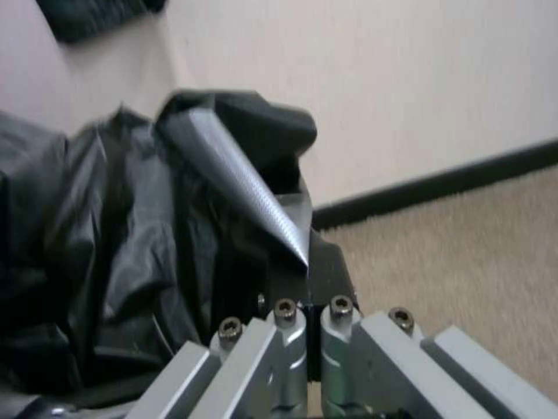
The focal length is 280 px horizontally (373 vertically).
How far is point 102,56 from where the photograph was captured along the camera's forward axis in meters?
0.445

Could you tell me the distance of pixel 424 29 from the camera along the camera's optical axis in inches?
19.53

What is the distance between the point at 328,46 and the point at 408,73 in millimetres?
165

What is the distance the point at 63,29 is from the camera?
418 mm

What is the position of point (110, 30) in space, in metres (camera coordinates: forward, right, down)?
(0.429, -0.261, -0.206)

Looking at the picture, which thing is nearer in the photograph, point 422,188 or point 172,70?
point 172,70

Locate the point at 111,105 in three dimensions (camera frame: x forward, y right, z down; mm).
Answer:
(484, -291, -135)

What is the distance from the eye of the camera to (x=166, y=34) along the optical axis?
1.458ft

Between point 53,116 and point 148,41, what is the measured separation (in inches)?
7.80

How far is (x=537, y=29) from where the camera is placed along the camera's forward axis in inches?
20.57

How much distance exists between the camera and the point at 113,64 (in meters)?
0.453

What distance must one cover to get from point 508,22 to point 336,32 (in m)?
0.322

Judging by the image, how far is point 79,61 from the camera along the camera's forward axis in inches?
17.49

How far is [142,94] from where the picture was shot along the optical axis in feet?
1.583

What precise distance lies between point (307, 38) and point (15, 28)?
0.437m

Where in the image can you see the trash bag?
(146, 233)

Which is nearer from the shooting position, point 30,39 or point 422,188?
point 30,39
